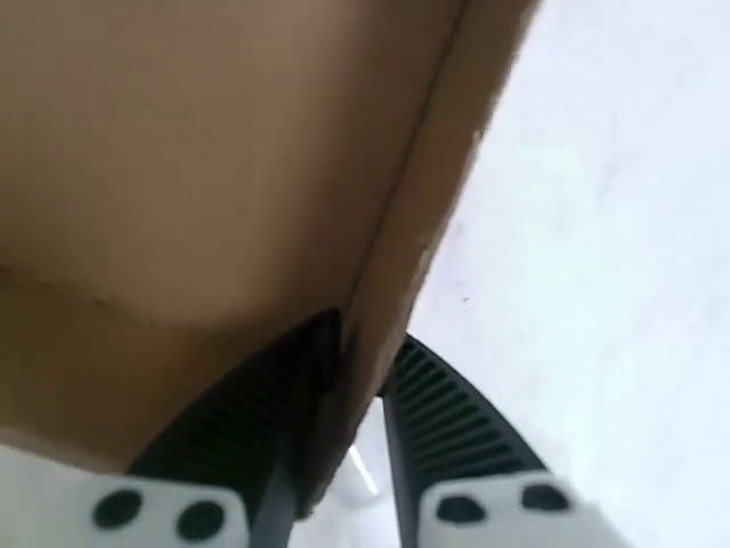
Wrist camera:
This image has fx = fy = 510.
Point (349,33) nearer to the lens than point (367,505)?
yes

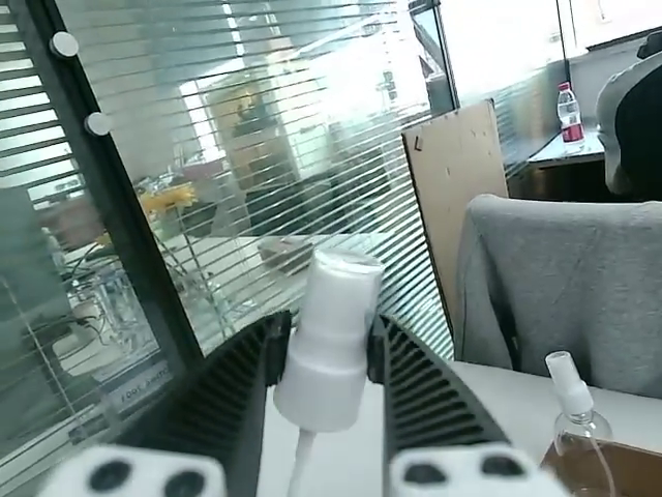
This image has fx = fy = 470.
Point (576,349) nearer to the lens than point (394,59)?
yes

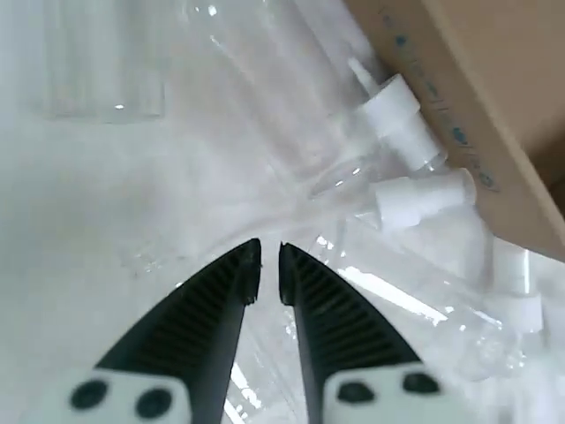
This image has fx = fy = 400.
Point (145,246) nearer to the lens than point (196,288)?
no

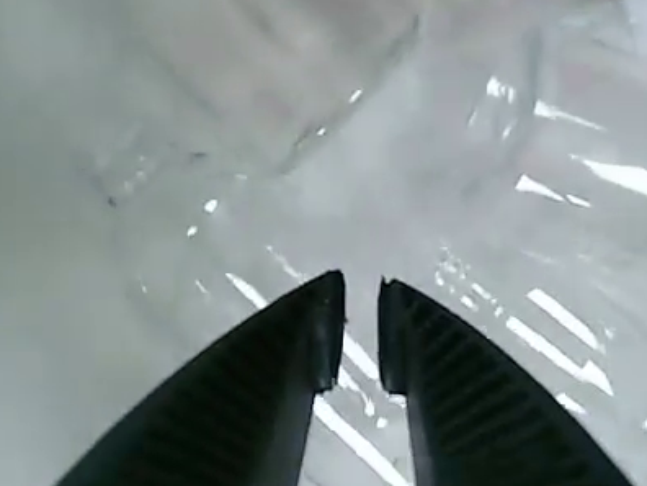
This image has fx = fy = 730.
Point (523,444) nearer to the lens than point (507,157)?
yes

